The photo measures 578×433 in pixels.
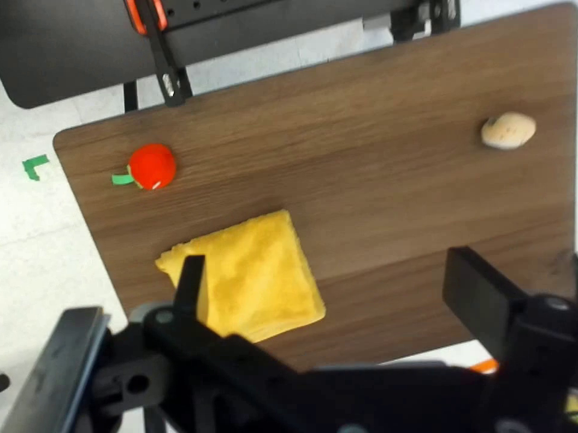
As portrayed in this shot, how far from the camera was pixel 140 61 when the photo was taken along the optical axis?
1.354 ft

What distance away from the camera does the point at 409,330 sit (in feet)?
2.125

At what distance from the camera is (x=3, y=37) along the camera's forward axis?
39.0cm

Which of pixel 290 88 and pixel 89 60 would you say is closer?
pixel 89 60

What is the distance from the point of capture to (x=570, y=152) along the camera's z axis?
1.900ft

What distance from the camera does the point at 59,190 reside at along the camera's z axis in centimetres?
118.5

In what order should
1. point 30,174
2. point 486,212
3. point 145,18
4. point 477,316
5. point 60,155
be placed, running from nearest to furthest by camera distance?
point 477,316
point 145,18
point 60,155
point 486,212
point 30,174

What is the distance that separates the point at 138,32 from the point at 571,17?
1.569ft

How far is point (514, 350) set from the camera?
0.095 metres

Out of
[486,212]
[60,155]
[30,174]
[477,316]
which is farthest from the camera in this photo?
[30,174]

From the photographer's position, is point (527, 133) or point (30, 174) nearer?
point (527, 133)

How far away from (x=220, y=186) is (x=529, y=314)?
45.7 centimetres

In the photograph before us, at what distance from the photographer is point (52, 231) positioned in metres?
1.224

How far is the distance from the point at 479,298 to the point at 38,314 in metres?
1.470

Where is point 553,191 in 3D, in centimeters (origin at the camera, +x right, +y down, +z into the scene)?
(33.9, -3.2, 59.6)

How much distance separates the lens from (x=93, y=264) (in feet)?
4.199

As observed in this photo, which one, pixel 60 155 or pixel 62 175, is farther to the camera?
pixel 62 175

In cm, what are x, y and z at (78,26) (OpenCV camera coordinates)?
(-19.4, -17.5, 39.5)

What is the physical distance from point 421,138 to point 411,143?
1.3 cm

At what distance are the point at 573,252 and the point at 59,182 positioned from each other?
1163 millimetres

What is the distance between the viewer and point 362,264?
1.985 ft

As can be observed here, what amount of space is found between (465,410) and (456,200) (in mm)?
535

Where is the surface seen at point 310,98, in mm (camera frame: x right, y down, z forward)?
(24, -137, 517)
